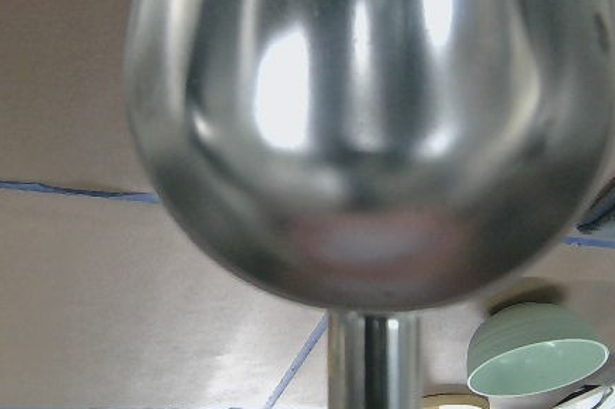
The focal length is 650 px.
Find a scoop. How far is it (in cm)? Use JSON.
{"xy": [372, 69], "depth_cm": 9.0}
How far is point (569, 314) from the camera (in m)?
0.60
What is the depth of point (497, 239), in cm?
9.9
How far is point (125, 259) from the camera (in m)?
0.50
